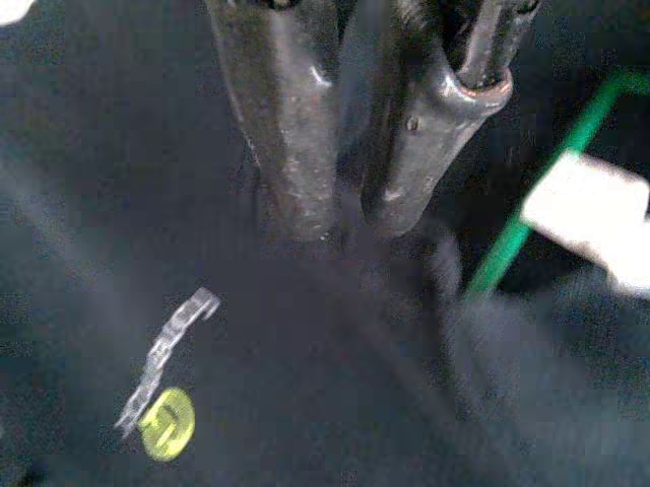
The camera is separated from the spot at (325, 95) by 60 millimetres.
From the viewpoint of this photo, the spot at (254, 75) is 58 millimetres away.
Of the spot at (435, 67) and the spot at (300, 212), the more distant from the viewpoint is the spot at (300, 212).
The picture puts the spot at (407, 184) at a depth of 76 millimetres.
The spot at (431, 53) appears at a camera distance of 58 millimetres.
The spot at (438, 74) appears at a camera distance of 59 millimetres.
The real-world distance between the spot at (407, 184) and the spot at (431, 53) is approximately 24 millimetres.
